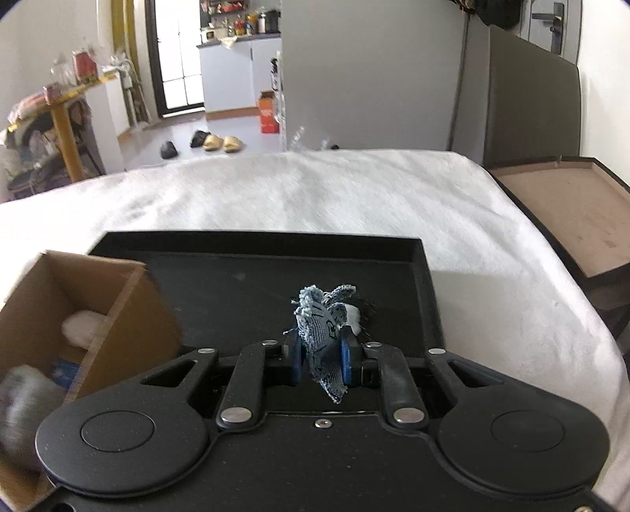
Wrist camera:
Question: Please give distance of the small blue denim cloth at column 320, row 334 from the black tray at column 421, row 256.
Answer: 175 millimeters

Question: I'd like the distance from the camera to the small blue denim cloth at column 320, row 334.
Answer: 119 millimeters

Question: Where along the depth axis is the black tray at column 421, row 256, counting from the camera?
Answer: 264 millimeters

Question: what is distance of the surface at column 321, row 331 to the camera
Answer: 119 millimeters

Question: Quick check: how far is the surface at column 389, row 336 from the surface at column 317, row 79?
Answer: 1268 millimeters

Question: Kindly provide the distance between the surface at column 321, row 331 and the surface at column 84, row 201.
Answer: 595 millimeters

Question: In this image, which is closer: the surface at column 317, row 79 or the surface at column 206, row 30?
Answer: the surface at column 317, row 79

